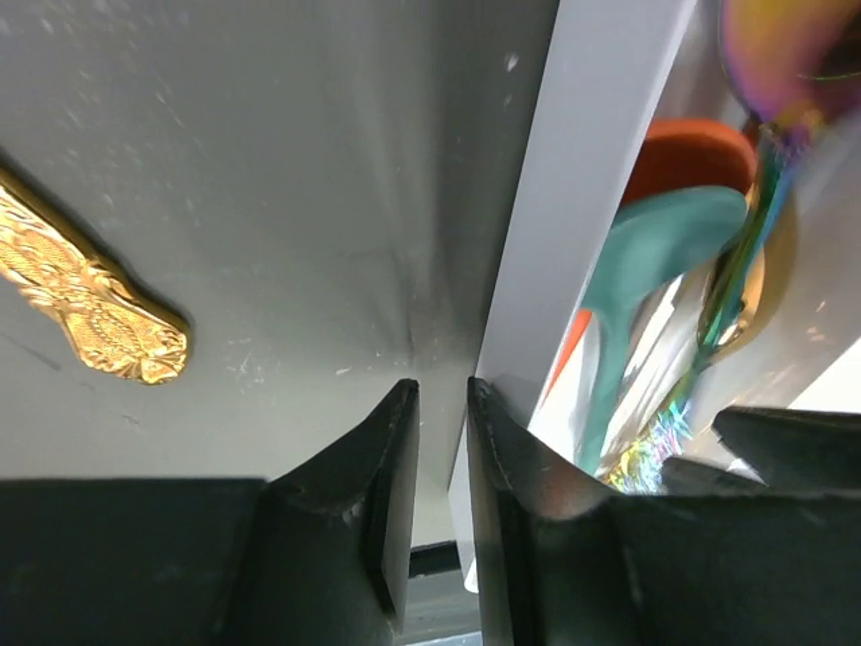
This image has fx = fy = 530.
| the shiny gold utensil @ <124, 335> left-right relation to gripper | left |
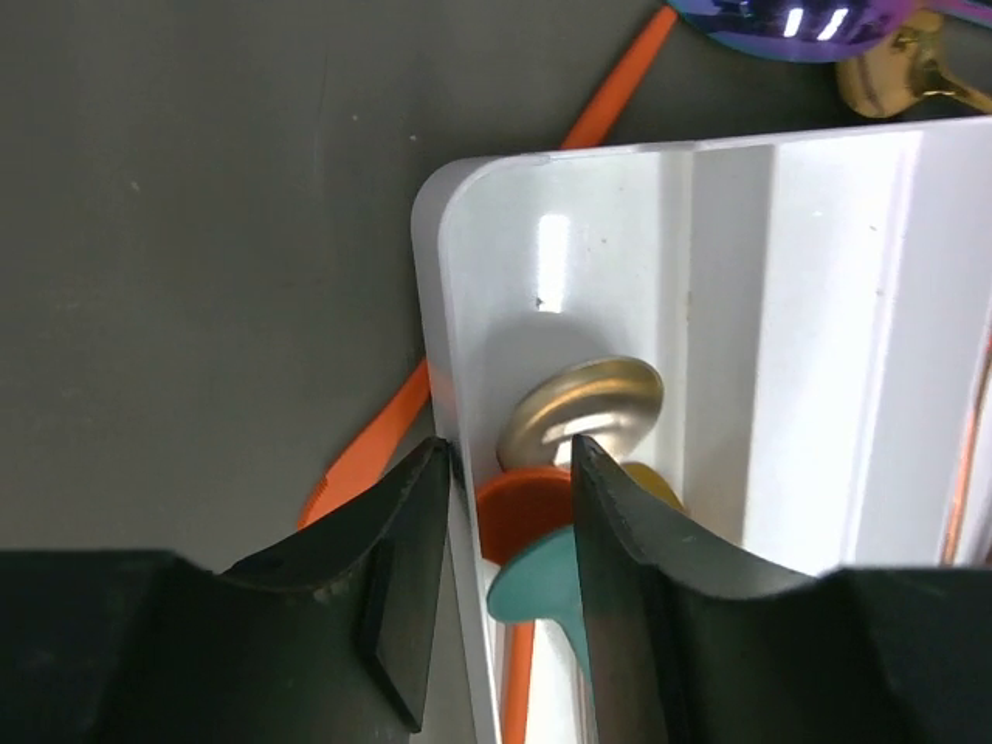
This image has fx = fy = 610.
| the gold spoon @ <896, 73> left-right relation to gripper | right |
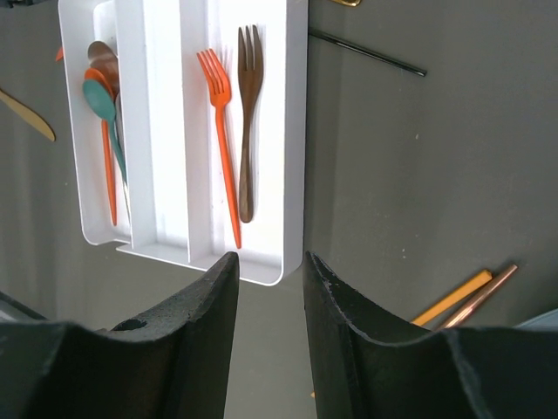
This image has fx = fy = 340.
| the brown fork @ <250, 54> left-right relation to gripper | left |
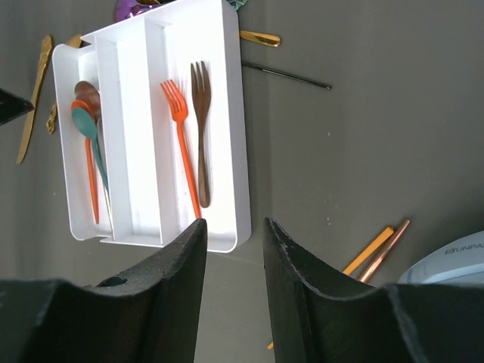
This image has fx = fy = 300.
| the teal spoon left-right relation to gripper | left |
